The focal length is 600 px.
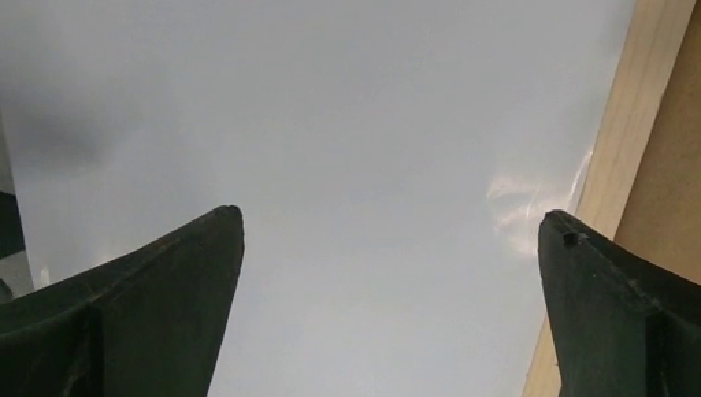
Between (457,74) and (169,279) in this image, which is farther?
(457,74)

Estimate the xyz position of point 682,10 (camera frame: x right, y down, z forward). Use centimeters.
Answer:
(10.4, -5.9, 17.1)

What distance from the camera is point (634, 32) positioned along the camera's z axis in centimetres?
18.2

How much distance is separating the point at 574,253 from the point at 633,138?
0.356 ft

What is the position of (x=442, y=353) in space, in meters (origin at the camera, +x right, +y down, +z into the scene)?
(0.049, 0.080, 0.312)

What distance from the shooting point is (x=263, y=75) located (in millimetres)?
279

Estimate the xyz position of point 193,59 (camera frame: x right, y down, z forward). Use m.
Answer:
(-0.077, -0.069, 0.299)

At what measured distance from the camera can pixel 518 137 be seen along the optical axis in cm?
22.5

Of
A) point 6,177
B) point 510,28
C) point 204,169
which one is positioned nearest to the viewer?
point 510,28

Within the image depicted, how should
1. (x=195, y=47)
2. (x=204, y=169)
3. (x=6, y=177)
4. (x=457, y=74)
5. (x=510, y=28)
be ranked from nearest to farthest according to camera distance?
(x=510, y=28) → (x=457, y=74) → (x=195, y=47) → (x=204, y=169) → (x=6, y=177)

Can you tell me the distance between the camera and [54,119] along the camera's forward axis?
0.388 m

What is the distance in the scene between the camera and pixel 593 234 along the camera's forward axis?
115 mm

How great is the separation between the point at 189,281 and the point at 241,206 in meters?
0.220

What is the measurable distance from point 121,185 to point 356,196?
0.177m

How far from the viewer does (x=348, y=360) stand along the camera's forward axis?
357 millimetres

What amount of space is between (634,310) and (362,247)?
0.224 meters

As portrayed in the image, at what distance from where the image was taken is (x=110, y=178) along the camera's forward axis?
0.389 meters

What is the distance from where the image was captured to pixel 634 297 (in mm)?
84

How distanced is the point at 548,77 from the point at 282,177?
150 millimetres

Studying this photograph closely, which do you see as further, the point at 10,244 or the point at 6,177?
the point at 6,177

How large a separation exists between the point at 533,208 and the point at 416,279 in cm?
7.9

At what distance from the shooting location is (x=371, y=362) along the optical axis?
34.7cm

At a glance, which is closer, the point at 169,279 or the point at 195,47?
the point at 169,279
